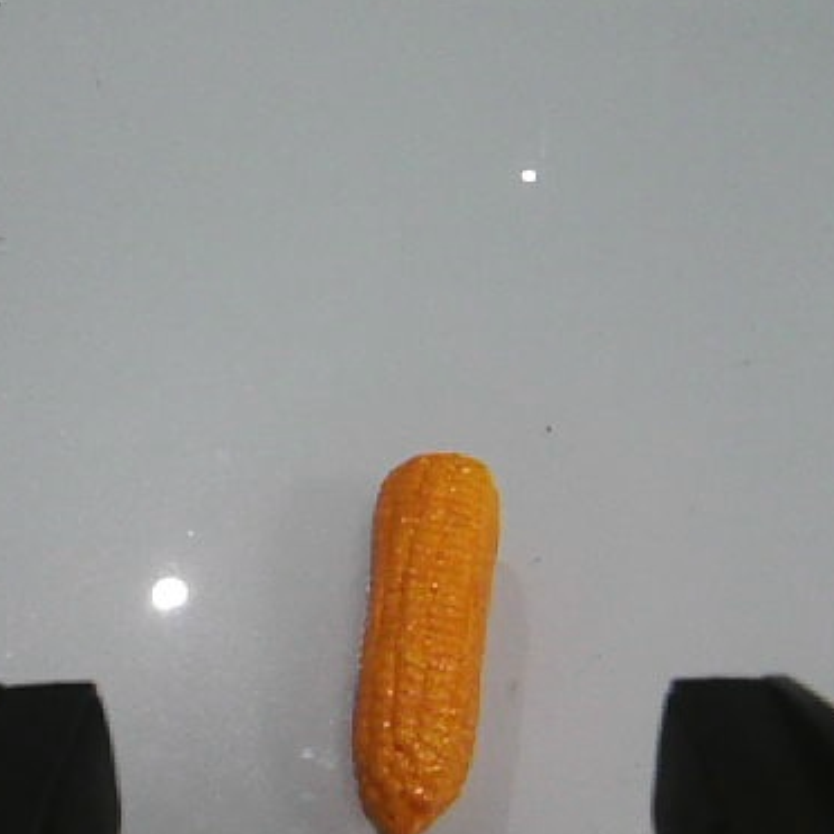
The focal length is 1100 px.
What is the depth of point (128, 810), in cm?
35.4
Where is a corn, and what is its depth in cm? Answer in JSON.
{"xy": [438, 510], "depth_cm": 36.8}
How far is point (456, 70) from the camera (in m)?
0.608
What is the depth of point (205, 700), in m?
0.377
